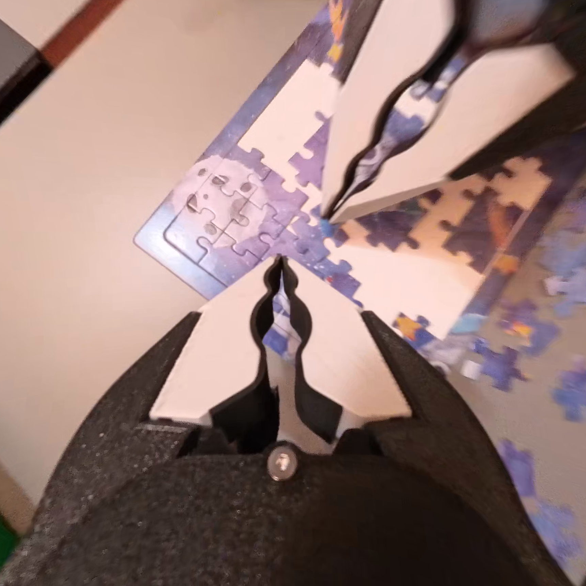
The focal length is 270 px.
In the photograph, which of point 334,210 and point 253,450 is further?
point 253,450

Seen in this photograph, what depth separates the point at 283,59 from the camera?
191 millimetres

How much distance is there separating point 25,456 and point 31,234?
0.14m

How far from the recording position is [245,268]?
18.0 centimetres

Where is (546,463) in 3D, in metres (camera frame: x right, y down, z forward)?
(0.156, 0.105, 0.178)

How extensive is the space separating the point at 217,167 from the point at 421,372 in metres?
0.18

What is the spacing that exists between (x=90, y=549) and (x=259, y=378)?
4.1cm

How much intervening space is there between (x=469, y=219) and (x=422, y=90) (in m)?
0.10

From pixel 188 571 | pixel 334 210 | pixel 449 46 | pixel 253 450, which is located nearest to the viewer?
pixel 188 571

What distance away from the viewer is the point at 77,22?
19.0cm

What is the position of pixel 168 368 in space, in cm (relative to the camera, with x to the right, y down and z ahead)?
(-3.4, 2.0, 7.4)

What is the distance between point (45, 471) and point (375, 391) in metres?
0.21

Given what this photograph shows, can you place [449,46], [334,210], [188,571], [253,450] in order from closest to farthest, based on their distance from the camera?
[188,571]
[449,46]
[334,210]
[253,450]

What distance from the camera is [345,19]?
0.19 meters

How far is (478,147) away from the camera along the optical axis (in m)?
0.10

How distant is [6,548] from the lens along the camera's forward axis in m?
0.16

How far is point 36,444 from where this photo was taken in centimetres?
16.8

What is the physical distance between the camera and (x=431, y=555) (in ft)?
0.14

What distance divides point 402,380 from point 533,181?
0.20m

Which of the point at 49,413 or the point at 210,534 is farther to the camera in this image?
the point at 49,413

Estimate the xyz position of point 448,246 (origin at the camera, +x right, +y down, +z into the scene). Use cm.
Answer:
(10.3, -3.2, 18.5)

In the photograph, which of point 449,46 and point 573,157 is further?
point 573,157

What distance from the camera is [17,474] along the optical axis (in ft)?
0.55
